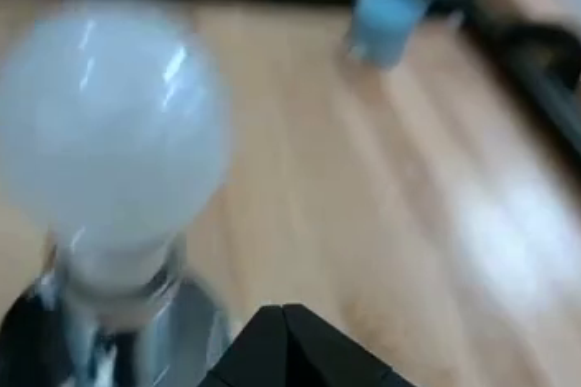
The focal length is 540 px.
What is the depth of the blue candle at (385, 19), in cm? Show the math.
Physical span ≈ 4.4 cm
Opposite edges: (356, 7), (412, 30)
Span in the image = √((412 − 356)² + (30 − 7)²) = 61 px
Depth = focal length × physical span / span in the image = 540 × 4.4 / 61 = 39.0 cm
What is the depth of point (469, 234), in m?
0.309
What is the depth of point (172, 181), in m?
0.136
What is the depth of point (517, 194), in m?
0.338
